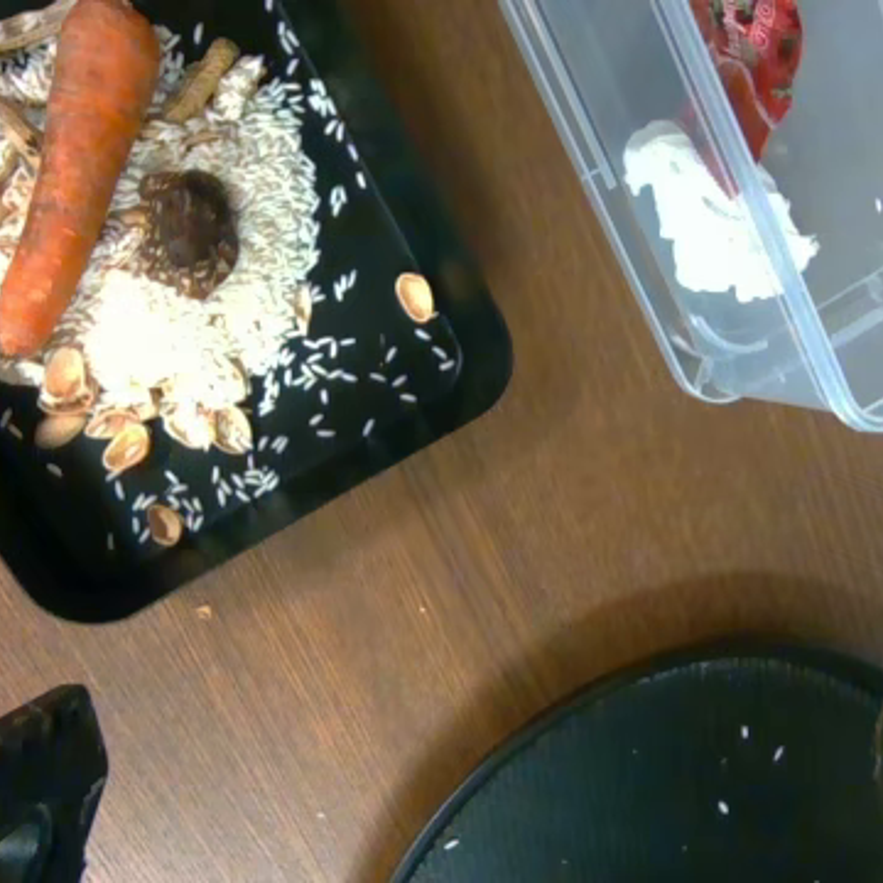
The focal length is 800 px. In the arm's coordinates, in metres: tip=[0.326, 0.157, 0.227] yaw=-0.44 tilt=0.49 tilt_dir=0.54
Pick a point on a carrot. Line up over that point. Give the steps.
Carrot: at (109, 50)
Spot straight below the gripper: (331, 499)
Gap right in the picture ≈ -0.072 m
Gap up in the picture ≈ 0.152 m
Picture right, in the arm's axes = (cos(yaw), sin(yaw)) = (cos(-0.44), sin(-0.44)) = (0.905, -0.426)
Picture up, in the arm's axes = (-sin(yaw), cos(yaw)) = (0.426, 0.905)
Move = gap right × picture right + gap up × picture up = -0.072 × (0.905, -0.426) + 0.152 × (0.426, 0.905) = (0.000, 0.168) m
Target = tip + move = (0.326, 0.157) + (0.000, 0.168) = (0.326, 0.325) m
Distance to move = √(0.000² + 0.168²) = 0.168 m
Lined up to begin with (within 0.02 m)? 0.168 ≥ 0.02, so no
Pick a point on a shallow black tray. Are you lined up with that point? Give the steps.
Shallow black tray: at (55, 516)
Spot straight below the gripper: (331, 499)
Gap right in the picture ≈ -0.099 m
Gap up in the picture ≈ -0.006 m
Picture right, in the arm's axes = (cos(yaw), sin(yaw)) = (cos(-0.44), sin(-0.44)) = (0.905, -0.426)
Picture up, in the arm's axes = (-sin(yaw), cos(yaw)) = (0.426, 0.905)
Move = gap right × picture right + gap up × picture up = -0.099 × (0.905, -0.426) + (-0.006) × (0.426, 0.905) = (-0.092, 0.037) m
Target = tip + move = (0.326, 0.157) + (-0.092, 0.037) = (0.234, 0.194) m
Distance to move = √((-0.092)² + 0.037²) = 0.099 m
Lined up (within 0.02 m)? 0.099 ≥ 0.02, so no
